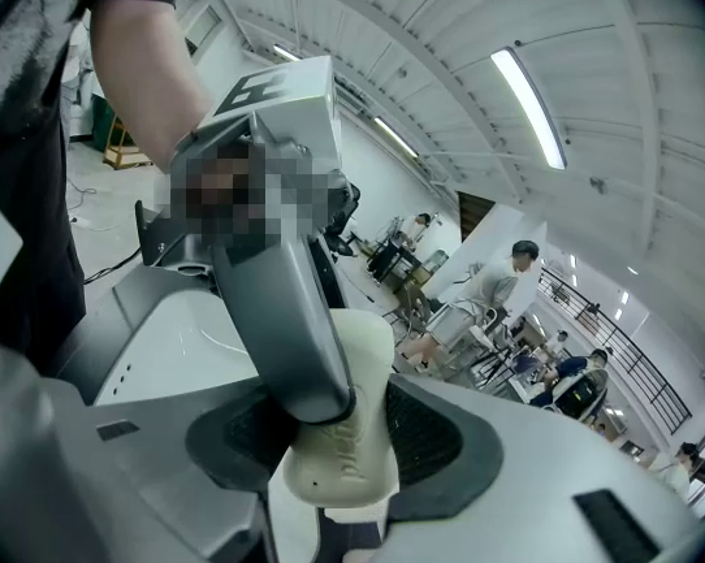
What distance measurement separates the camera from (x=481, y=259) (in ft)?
10.14

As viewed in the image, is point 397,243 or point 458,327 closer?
point 458,327

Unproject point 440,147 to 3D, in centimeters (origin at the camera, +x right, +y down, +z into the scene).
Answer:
(181.4, -270.8, 337.7)

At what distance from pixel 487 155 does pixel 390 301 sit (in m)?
2.78

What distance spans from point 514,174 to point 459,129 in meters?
1.08

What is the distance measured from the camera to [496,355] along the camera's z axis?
247.6cm

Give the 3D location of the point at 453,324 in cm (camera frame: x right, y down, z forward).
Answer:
(90.3, 38.5, 165.1)

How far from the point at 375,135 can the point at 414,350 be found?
4729 mm

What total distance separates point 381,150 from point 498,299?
4428 millimetres

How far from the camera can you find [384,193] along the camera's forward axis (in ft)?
15.41

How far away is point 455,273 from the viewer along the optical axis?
3441 mm

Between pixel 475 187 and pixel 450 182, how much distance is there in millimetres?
801

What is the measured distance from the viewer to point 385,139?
4.14 meters

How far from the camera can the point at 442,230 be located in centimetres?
471.4

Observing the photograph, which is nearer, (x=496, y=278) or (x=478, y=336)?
(x=496, y=278)

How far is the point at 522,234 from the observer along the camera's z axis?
89.87 inches

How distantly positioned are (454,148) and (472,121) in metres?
1.40

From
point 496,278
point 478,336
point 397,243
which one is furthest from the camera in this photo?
point 397,243

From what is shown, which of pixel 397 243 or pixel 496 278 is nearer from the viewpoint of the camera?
pixel 496 278

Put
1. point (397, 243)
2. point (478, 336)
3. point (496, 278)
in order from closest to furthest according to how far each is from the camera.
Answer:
point (496, 278) < point (478, 336) < point (397, 243)

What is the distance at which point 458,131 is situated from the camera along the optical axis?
247.0 centimetres

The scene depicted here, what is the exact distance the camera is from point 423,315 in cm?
235.4

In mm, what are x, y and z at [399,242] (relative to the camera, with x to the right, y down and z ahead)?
(954, -780, 3860)
